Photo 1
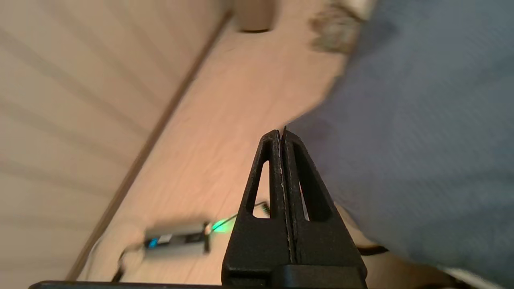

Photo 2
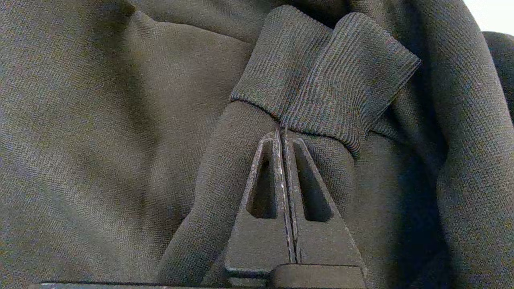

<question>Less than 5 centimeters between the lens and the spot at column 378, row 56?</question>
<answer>nope</answer>
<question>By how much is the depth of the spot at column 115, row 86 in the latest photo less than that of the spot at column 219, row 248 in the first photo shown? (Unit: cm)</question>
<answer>84.5 centimeters</answer>
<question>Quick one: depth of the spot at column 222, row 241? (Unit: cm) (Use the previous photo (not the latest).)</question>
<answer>99.0 centimeters</answer>
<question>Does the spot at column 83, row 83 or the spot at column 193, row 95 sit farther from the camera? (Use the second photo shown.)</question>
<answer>the spot at column 193, row 95</answer>
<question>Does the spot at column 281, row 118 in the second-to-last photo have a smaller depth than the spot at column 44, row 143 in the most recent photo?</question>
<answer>nope</answer>
